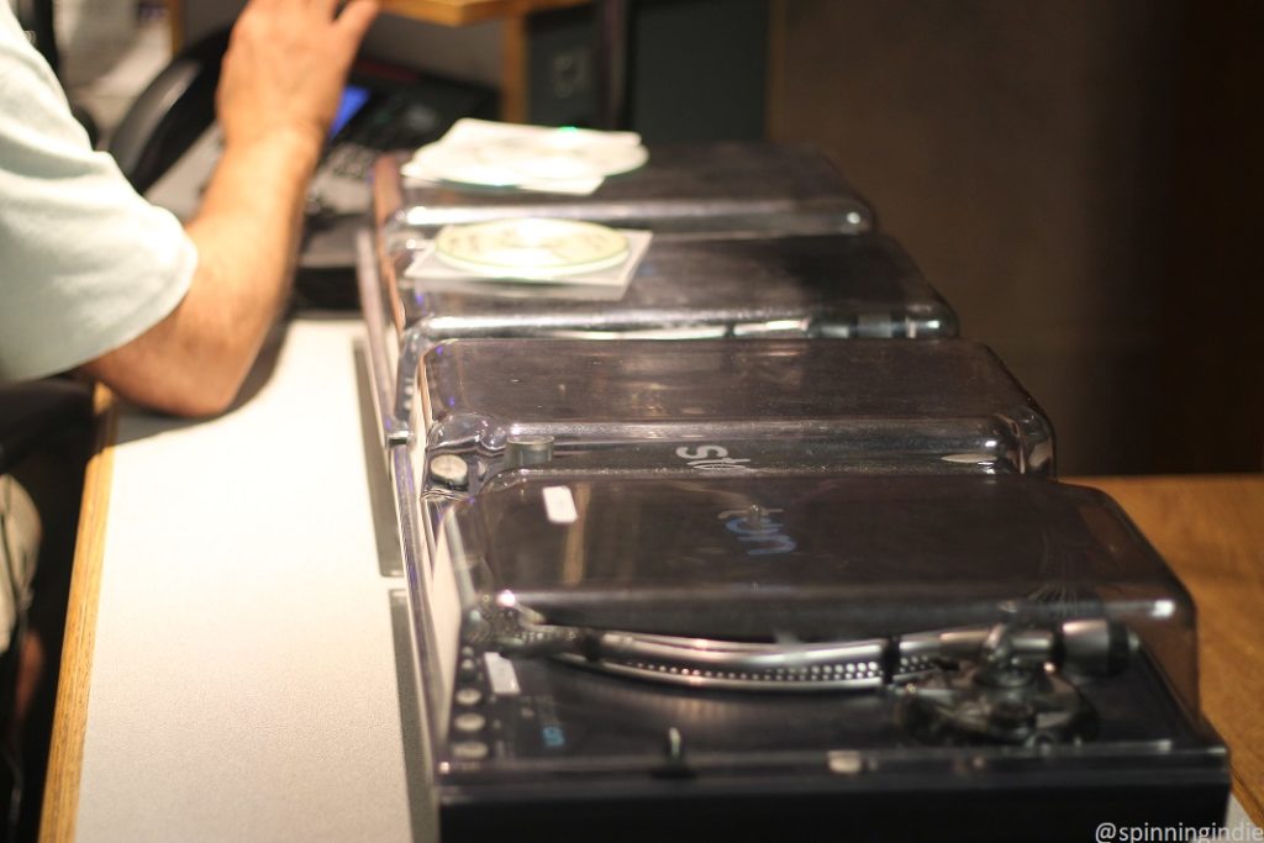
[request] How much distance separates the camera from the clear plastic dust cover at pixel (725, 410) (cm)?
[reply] 125
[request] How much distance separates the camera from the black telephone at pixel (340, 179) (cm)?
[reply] 184
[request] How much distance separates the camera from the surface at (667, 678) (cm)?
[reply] 109
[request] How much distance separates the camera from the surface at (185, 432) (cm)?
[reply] 150
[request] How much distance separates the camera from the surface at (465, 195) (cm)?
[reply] 159
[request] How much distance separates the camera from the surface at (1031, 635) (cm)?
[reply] 109
